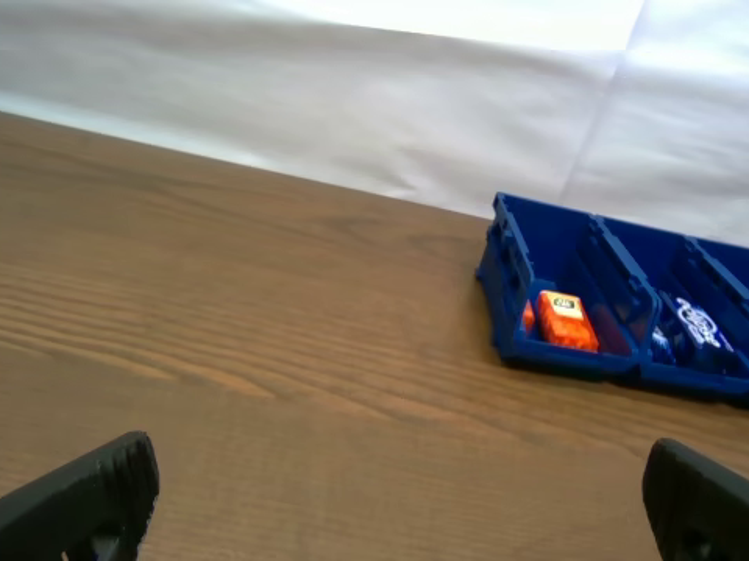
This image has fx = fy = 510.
**Need the left-right offset of the tray at pixel 557,356 wrt the fingertips. Answer in a sentence.**
In the left-right direction, the tray at pixel 557,356 is displaced from the claw by 10.8 cm to the right.

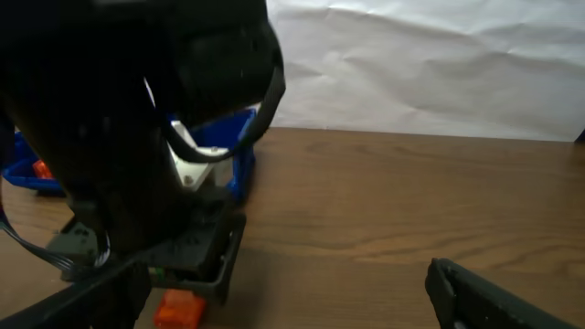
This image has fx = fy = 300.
**Need the left-right offset of the orange box at pixel 178,309 wrt the fingertips. Answer in a sentence.**
In the left-right direction, the orange box at pixel 178,309 is displaced from the claw by 9.5 cm to the left.

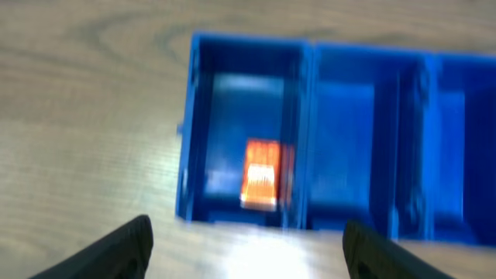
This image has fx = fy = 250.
**Need the left-right offset of the sorted orange candy at pixel 263,174 wrt the fingertips. Answer in a sentence.**
In the left-right direction, the sorted orange candy at pixel 263,174 is displaced from the claw by 1.1 cm to the right.

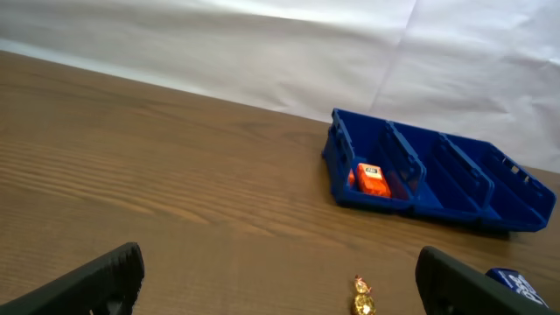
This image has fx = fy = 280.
**Need the left-right offset of the gold candy at pixel 362,297 wrt the fingertips. Answer in a sentence.**
In the left-right direction, the gold candy at pixel 362,297 is displaced from the claw by 7.7 cm to the right.

